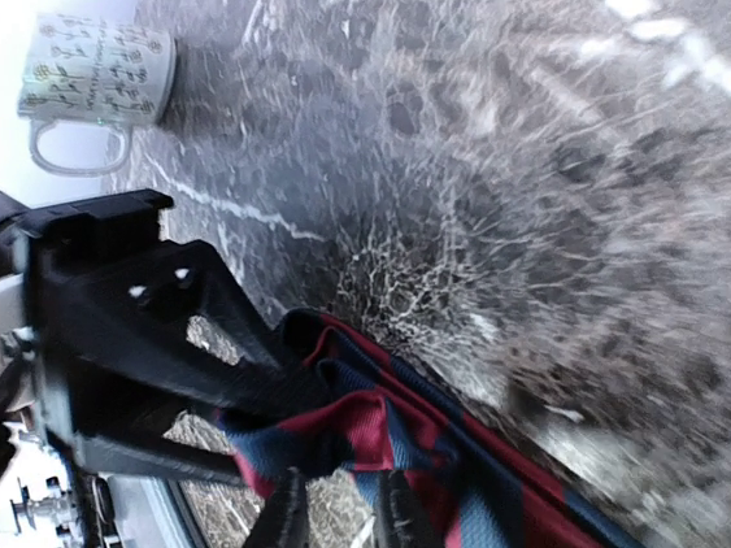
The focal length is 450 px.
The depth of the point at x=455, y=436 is 10.6 cm.
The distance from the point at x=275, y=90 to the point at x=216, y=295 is 9.5 cm.
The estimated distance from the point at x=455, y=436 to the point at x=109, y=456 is 11.2 cm.
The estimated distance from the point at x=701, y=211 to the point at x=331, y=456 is 10.8 cm.
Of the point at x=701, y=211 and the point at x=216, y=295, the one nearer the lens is the point at x=701, y=211.
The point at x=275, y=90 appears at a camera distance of 18.2 cm.
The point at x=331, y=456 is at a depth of 11.7 cm.
